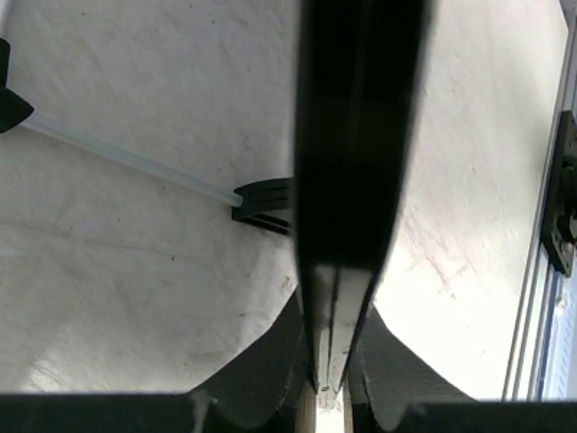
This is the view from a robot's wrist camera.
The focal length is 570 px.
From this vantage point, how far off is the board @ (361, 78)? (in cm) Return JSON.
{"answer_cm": 5.0}

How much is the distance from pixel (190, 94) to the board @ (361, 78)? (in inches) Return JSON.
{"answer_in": 6.8}

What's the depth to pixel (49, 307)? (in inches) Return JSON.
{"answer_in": 6.5}

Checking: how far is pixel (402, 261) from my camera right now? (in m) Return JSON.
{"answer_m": 0.315}

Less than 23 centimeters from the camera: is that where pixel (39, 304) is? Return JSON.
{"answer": true}

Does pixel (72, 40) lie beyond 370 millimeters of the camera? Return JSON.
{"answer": false}

